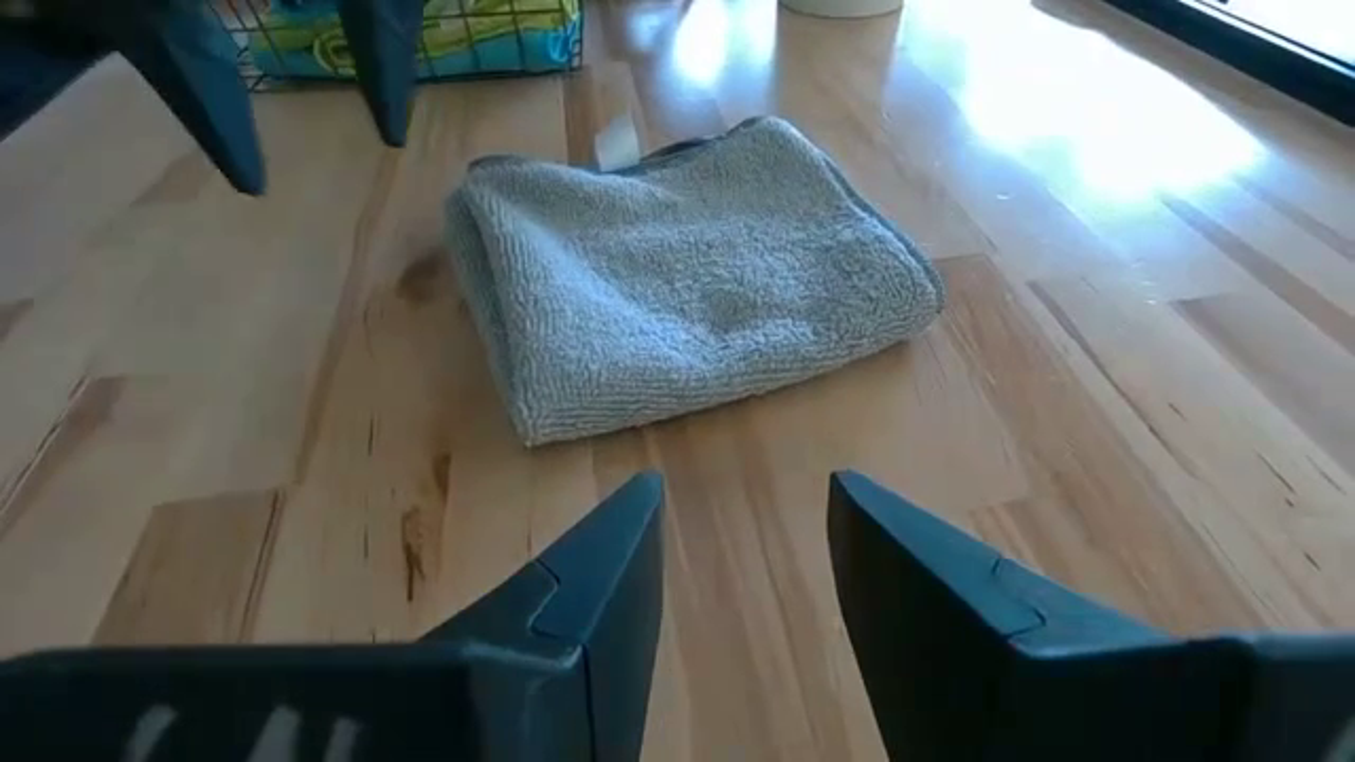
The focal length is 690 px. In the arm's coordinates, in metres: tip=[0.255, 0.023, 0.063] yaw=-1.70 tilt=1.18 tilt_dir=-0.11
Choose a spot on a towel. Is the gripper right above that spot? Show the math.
Towel: at (684, 278)
Going straight down, the gripper lands at: (744, 699)
Error right in the picture: about -0.015 m
Error up in the picture: about 0.153 m
Picture right, in the arm's axes = (cos(yaw), sin(yaw)) = (cos(-1.70), sin(-1.70)) = (-0.129, -0.992)
Picture up, in the arm's axes = (-sin(yaw), cos(yaw)) = (0.992, -0.129)
Move = error right * picture right + error up * picture up = -0.015 * (-0.129, -0.992) + 0.153 * (0.992, -0.129) = (0.154, -0.005) m
Target = tip + move = (0.255, 0.023) + (0.154, -0.005) = (0.409, 0.018) m
Length of the move = sqrt(0.154^2 + (-0.005)^2) = 0.154 m
Lined up (within 0.02 m)? 0.154 >= 0.02, so no
